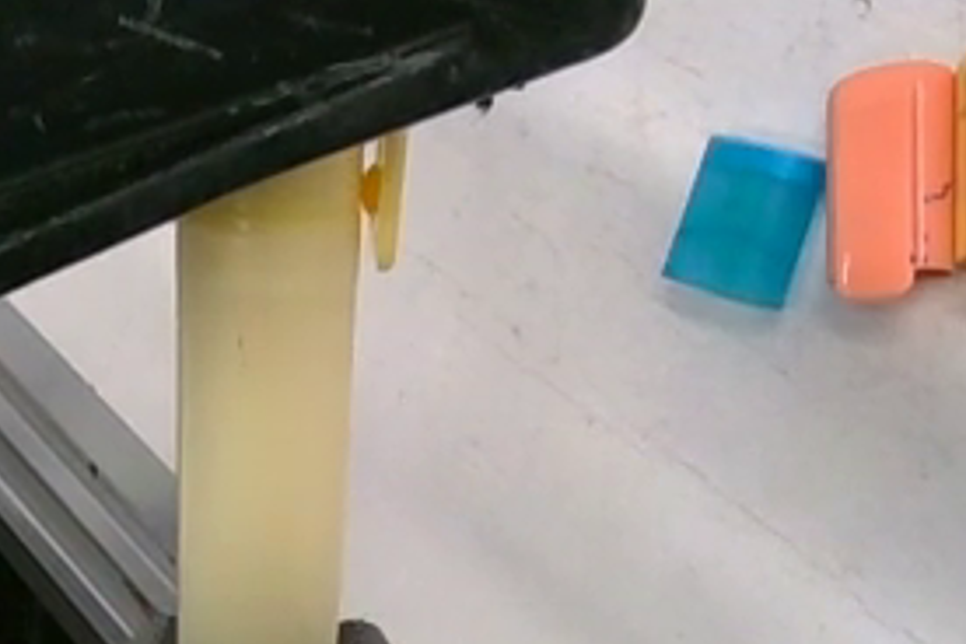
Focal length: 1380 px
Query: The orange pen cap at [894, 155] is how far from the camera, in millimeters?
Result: 250 mm
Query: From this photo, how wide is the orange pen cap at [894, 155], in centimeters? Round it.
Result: 2 cm
